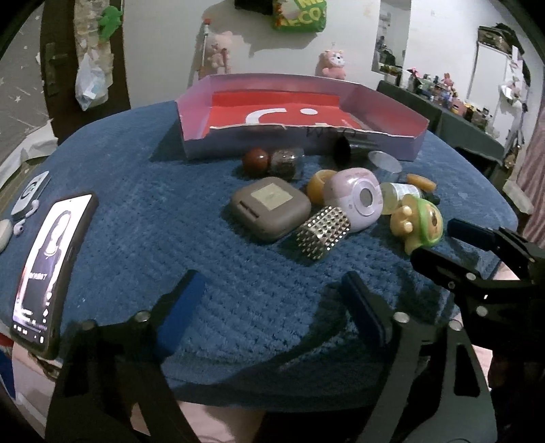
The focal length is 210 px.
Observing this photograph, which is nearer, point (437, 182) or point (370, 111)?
point (437, 182)

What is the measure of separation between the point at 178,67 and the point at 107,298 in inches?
58.43

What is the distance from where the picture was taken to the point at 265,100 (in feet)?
1.193

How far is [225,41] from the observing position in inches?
35.44

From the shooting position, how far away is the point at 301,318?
10.6cm

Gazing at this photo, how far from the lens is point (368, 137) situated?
8.31 inches

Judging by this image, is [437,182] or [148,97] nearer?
[437,182]

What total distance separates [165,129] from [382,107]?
373 mm

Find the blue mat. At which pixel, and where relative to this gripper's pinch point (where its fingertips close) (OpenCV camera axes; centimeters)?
(170,191), offset (-9.0, -5.9, 4.5)

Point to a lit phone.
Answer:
(51, 266)

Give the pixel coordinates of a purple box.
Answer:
(392, 147)

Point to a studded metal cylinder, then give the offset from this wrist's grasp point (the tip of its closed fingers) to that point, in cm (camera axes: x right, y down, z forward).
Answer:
[322,233], offset (3.1, -2.5, -0.8)

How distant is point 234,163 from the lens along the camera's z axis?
0.211 m

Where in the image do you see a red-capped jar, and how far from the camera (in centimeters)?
[273, 162], 18.6 centimeters

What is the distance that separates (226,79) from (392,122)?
1.016 ft

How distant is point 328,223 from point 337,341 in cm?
7.2

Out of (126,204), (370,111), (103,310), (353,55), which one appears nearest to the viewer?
(103,310)

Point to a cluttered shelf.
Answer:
(453, 99)

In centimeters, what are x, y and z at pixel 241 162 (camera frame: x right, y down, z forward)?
(-3.0, -5.8, 21.3)

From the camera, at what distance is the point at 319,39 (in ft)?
3.255

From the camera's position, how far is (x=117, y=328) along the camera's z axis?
57 millimetres

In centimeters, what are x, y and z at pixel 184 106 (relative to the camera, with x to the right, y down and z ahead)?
(-9.2, -11.9, 19.0)

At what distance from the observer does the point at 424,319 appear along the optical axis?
0.100m
